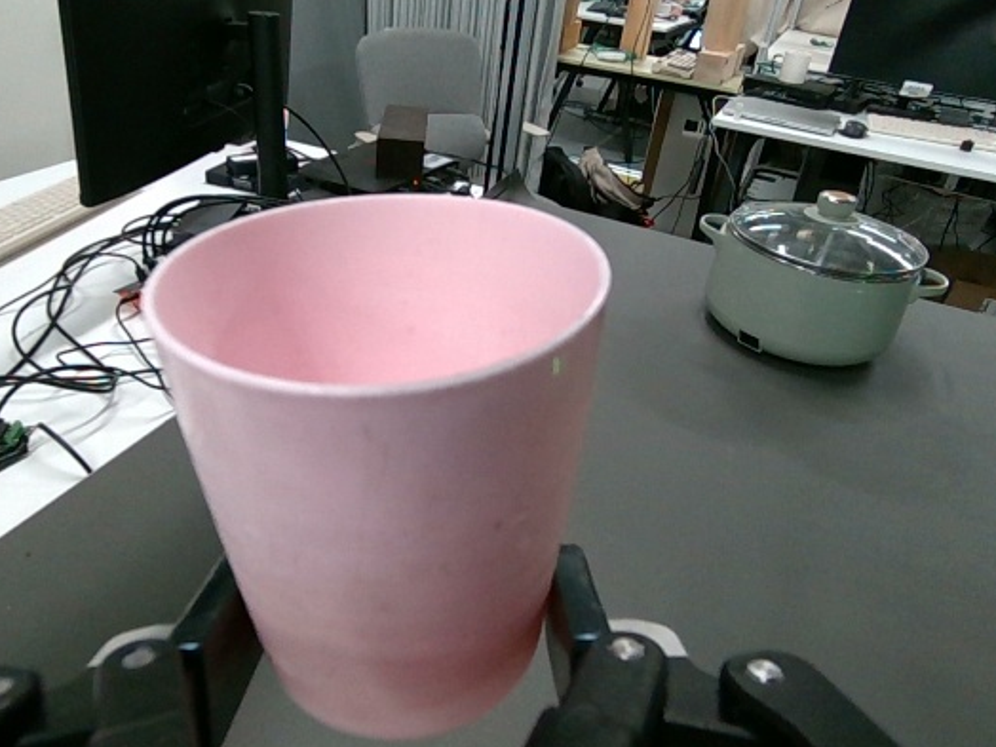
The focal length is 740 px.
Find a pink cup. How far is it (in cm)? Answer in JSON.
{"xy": [377, 358], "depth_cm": 15.4}
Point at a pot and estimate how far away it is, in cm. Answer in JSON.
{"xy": [816, 282], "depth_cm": 85.4}
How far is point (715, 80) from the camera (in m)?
2.428
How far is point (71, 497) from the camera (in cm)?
63.4
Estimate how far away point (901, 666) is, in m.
0.556
